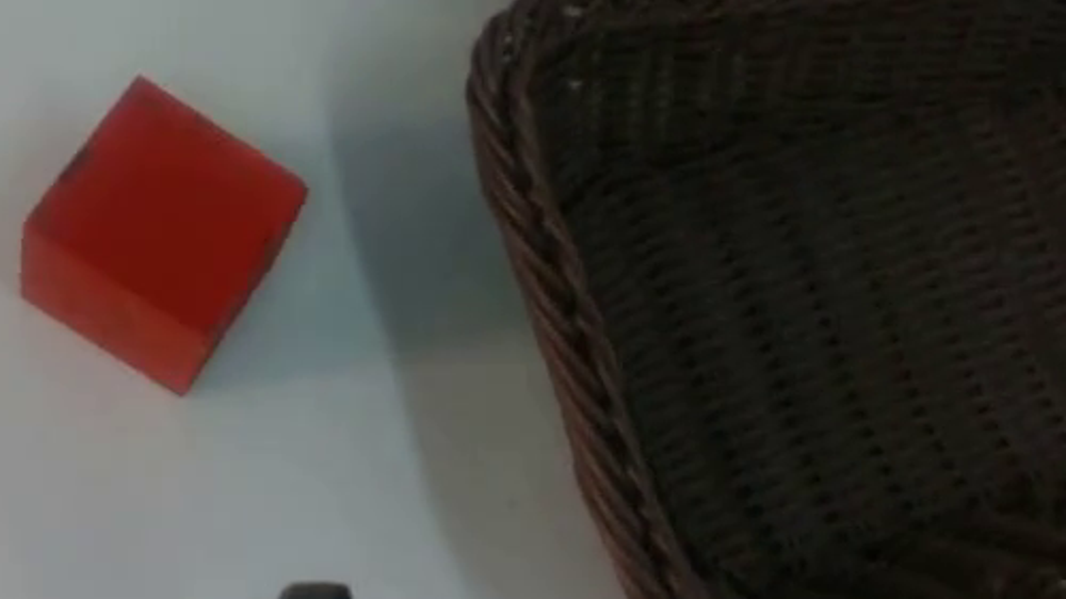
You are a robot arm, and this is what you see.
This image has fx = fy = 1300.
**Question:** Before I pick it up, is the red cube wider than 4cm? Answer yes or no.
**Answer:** yes

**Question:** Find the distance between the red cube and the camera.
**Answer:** 30.4cm

